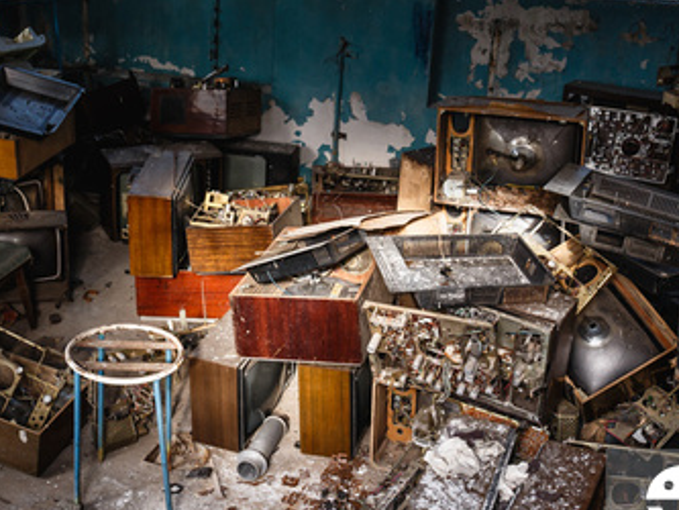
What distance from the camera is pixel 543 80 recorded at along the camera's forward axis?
8006 millimetres

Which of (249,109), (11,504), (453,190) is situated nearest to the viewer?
(11,504)

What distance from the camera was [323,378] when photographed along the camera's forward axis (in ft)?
17.2

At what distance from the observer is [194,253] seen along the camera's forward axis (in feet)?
20.2

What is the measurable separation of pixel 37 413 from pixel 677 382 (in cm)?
360

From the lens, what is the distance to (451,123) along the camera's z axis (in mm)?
5974

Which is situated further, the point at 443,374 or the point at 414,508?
the point at 443,374

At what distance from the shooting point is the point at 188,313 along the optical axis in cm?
655

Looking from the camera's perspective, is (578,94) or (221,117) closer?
(578,94)

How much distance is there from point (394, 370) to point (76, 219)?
13.8ft

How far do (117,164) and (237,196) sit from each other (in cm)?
146

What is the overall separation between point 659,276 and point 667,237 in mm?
229

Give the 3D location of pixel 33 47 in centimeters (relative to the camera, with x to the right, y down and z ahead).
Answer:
(-268, -181, 750)

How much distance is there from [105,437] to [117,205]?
301 centimetres

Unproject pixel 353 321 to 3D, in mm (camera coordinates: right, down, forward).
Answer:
(74, 362, 4924)

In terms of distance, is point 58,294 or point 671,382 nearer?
point 671,382

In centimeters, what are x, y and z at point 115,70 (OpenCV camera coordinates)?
(-238, -196, 915)

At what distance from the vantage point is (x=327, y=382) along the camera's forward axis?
5.24 m

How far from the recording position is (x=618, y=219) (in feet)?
17.2

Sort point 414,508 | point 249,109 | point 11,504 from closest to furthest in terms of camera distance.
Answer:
point 414,508, point 11,504, point 249,109

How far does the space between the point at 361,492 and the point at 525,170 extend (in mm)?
2358

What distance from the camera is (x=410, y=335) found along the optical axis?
5.00m

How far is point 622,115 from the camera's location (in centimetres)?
565
